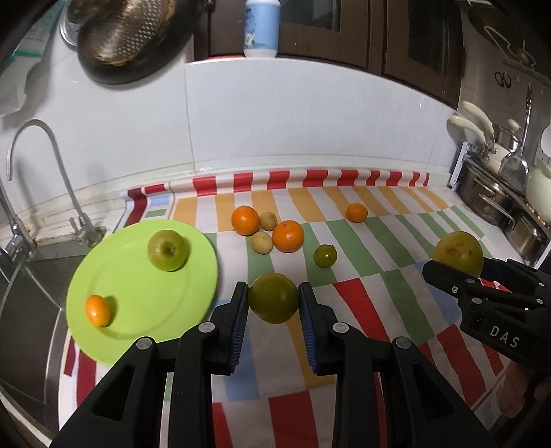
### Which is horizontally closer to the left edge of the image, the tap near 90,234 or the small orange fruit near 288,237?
the tap

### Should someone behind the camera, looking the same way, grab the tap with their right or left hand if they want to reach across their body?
right

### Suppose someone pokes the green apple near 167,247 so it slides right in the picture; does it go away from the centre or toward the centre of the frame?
toward the centre

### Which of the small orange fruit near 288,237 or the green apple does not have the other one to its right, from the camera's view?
the small orange fruit

